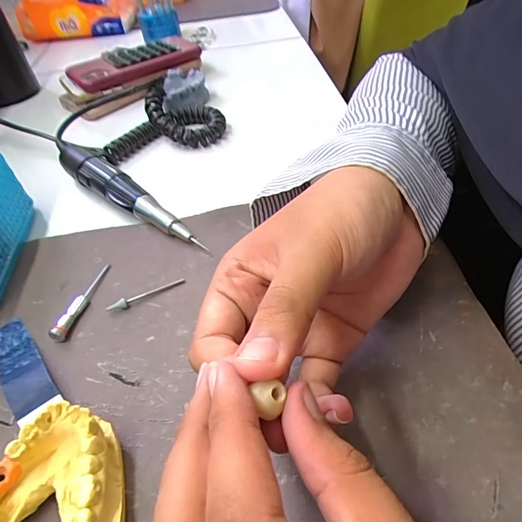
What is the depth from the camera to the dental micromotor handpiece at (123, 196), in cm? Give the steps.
Edge pixels: (59, 158), (209, 250)
Physical size parallel to the image plane ≈ 13.8 cm
Size in the image = √((209 - 59)² + (250 - 158)²) = 176 px
Focal length ≈ 380 px
Depth = focal length × physical size / size in the image = 380 × 13.8 / 176 = 29.8 cm
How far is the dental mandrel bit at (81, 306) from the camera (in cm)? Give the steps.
Edge pixels: (110, 265), (52, 339)
Physical size parallel to the image plane ≈ 5.8 cm
Size in the image = √((110 - 52)² + (339 - 265)²) = 94 px
Depth = focal length × physical size / size in the image = 380 × 5.8 / 94 = 23.4 cm
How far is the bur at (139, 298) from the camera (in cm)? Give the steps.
Edge pixels: (106, 309), (184, 283)
Physical size parallel to the image plane ≈ 5.2 cm
Size in the image = √((184 - 106)² + (309 - 283)²) = 82 px
Depth = focal length × physical size / size in the image = 380 × 5.2 / 82 = 24.1 cm
